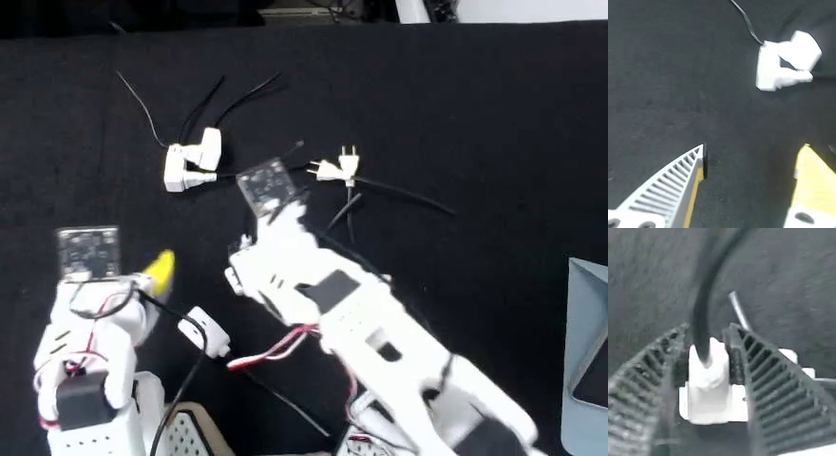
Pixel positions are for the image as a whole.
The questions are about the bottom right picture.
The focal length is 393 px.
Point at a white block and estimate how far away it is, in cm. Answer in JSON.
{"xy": [712, 406], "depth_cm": 12.4}
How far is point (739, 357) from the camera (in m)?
0.118
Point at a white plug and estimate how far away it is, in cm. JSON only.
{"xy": [707, 373], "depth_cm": 11.9}
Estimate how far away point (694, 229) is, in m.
0.207
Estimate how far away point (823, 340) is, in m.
0.184
